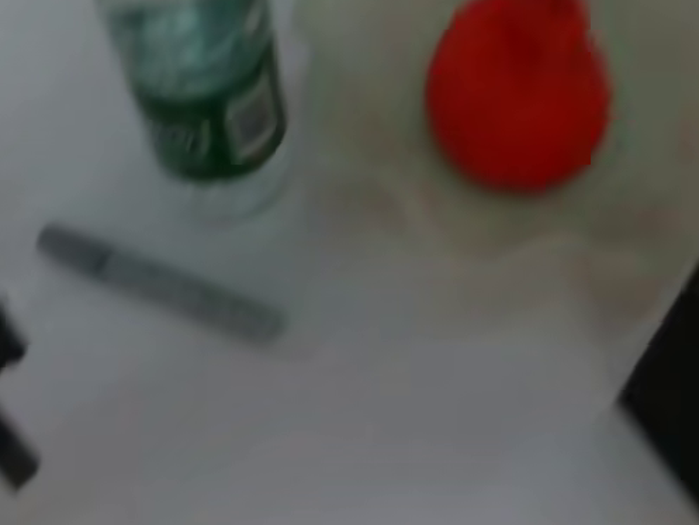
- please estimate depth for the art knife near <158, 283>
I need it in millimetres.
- Somewhere near 371 mm.
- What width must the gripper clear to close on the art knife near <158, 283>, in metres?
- Something like 0.018 m.
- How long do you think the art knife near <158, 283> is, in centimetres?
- Roughly 11.3 cm.
